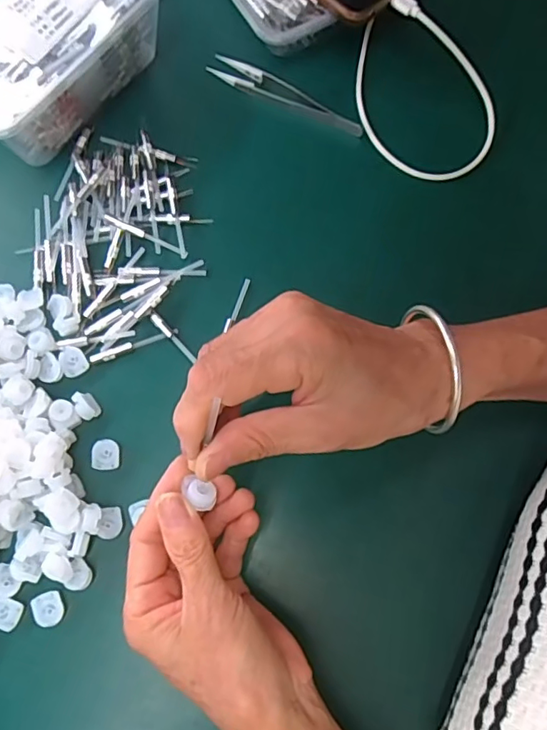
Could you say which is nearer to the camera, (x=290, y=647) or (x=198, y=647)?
(x=198, y=647)

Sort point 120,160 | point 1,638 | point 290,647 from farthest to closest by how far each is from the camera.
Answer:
point 120,160 > point 1,638 > point 290,647

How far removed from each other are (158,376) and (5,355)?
98mm

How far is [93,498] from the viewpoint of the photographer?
0.33 meters

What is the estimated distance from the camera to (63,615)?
311 mm

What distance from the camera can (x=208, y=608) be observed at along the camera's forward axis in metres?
0.24

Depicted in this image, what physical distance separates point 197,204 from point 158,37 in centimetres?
14.3

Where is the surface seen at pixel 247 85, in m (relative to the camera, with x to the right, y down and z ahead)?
(-0.020, -0.209, 0.420)

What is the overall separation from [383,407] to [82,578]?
209 mm

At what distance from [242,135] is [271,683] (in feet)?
1.18

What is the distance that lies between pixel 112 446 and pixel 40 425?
4.5 cm

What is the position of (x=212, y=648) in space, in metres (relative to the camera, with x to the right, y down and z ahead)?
(-0.027, 0.124, 0.232)

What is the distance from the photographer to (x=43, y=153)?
0.40m

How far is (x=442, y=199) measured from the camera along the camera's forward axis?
39.7 cm

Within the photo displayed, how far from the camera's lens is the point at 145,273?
372mm

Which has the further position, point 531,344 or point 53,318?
point 53,318

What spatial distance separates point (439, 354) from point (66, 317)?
9.38 inches

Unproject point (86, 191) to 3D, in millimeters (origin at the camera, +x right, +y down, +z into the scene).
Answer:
(-131, -120, 380)

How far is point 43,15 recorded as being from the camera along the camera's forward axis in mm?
363

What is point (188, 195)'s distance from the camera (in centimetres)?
39.3

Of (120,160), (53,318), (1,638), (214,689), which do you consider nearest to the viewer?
(214,689)

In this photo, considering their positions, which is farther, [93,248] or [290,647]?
[93,248]

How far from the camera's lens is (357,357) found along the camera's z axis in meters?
0.22
